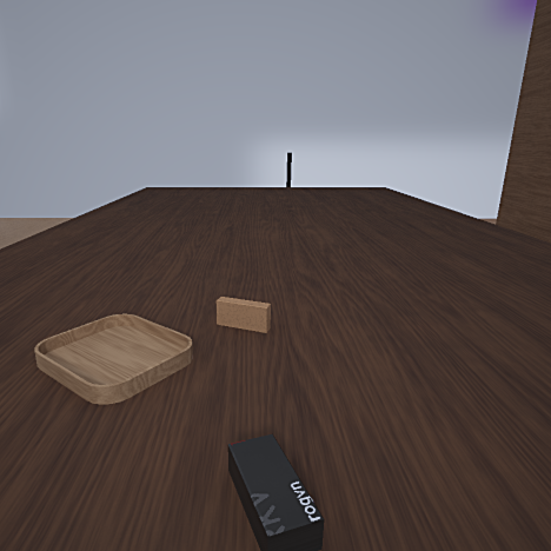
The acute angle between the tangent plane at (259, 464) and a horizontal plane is 0 deg.
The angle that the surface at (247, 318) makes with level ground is 90 deg.
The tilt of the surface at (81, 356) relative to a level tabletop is 0 deg.
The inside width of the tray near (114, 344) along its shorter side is 4 in.
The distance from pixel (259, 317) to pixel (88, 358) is 6 in.
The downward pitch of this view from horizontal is 18 deg.
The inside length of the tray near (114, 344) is 4 in.
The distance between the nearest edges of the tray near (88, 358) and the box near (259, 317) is 2 in.
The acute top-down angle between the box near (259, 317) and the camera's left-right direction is 18 deg.
